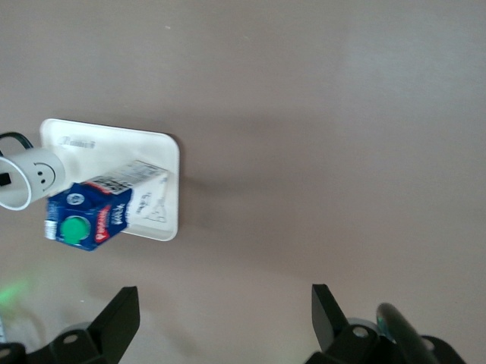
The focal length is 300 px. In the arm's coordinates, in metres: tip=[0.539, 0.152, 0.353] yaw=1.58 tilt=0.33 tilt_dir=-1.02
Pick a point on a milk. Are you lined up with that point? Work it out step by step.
Milk: pixel (96, 214)
Spot straight below the gripper: (296, 160)
Error right in the image ~ -0.245 m
Error up in the image ~ -0.047 m
Image right, in the arm's axes = (cos(yaw), sin(yaw)) = (cos(1.58), sin(1.58)) = (-0.009, 1.000)
Image up, in the arm's axes = (-sin(yaw), cos(yaw)) = (-1.000, -0.009)
Move = error right * image right + error up * image up = -0.245 * (-0.009, 1.000) + (-0.047) * (-1.000, -0.009) = (0.049, -0.245) m
Goal = tip + move = (0.539, 0.152) + (0.049, -0.245) = (0.588, -0.093) m
Length of the move = sqrt(0.049**2 + (-0.245)**2) = 0.250 m
Lined up (within 0.02 m)? 0.250 >= 0.02, so no
